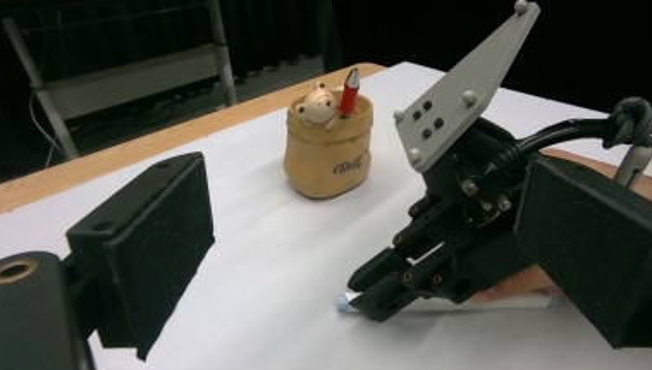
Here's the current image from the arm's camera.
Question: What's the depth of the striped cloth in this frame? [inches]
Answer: Not in view

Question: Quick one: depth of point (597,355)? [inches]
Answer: 8.4 in

